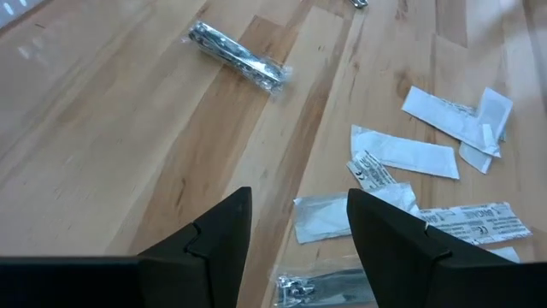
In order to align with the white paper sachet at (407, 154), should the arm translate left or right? right
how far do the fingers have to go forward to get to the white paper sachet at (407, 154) around 10.9 centimetres
